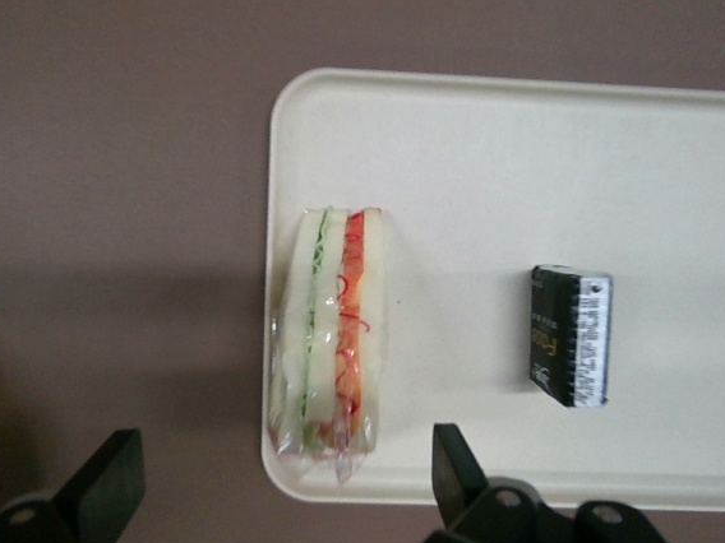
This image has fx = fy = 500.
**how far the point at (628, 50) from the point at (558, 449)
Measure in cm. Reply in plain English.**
In the real scene, the point at (628, 50) and the point at (558, 449) are separated by 25.8 cm, point to point.

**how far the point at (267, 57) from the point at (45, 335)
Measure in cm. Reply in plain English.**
In the real scene, the point at (267, 57) and the point at (45, 335) are separated by 22.2 cm, point to point.

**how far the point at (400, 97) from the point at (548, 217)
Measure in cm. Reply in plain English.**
In the real scene, the point at (400, 97) and the point at (548, 217) are separated by 11.9 cm, point to point.

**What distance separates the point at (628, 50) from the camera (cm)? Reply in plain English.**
The camera is separated from the point at (628, 50) by 30.6 cm.

